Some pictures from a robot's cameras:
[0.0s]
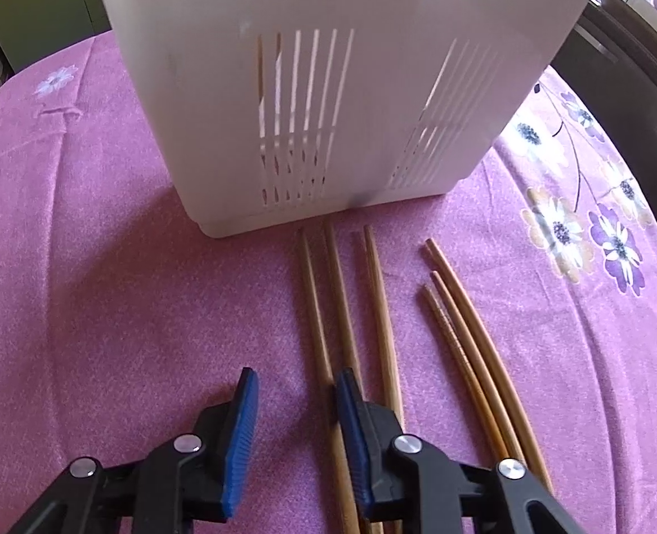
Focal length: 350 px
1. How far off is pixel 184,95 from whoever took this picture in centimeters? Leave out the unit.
7.3
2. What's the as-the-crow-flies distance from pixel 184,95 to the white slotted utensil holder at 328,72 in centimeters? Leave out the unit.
3.7
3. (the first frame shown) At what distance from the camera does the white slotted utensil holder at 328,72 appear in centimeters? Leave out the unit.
8.0
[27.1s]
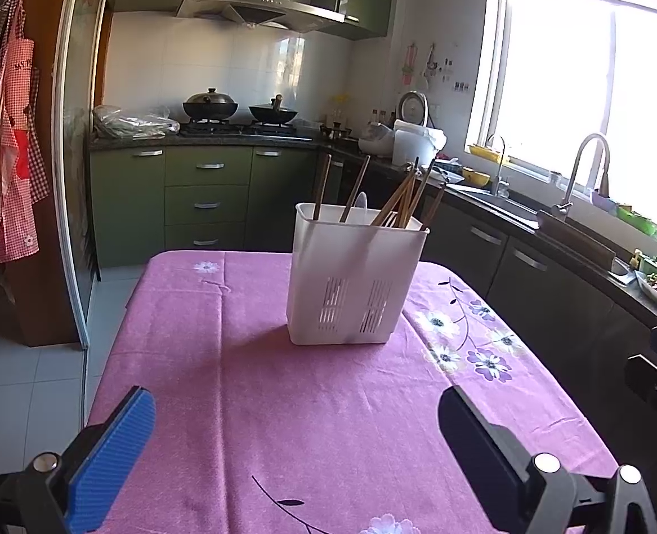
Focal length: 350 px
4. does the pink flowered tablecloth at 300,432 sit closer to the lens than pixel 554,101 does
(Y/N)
Y
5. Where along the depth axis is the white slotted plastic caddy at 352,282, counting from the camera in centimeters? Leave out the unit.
38.1
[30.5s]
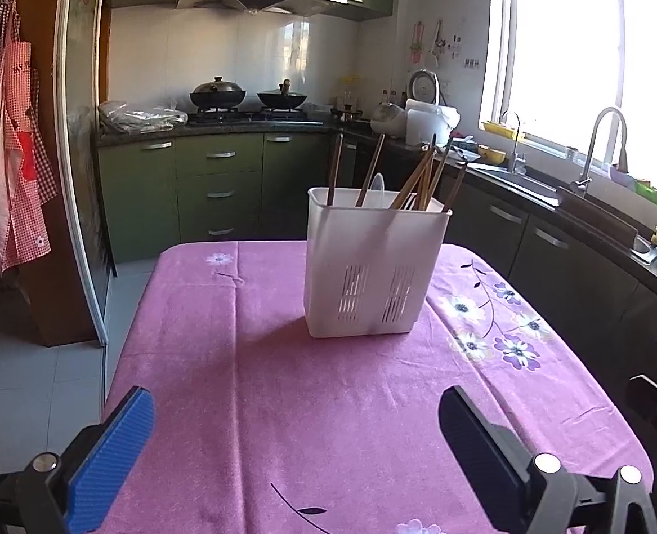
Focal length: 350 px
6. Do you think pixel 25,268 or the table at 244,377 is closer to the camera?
table at 244,377
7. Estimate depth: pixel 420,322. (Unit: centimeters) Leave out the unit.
44.1
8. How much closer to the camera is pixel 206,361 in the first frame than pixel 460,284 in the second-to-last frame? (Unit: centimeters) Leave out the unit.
53.3
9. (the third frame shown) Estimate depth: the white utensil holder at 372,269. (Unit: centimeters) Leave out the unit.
35.5
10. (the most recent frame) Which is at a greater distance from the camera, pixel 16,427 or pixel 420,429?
pixel 16,427
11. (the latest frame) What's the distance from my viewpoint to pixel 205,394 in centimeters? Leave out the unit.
29.8
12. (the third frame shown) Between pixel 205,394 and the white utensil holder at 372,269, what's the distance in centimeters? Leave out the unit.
20.8
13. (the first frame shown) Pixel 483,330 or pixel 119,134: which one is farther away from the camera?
pixel 119,134
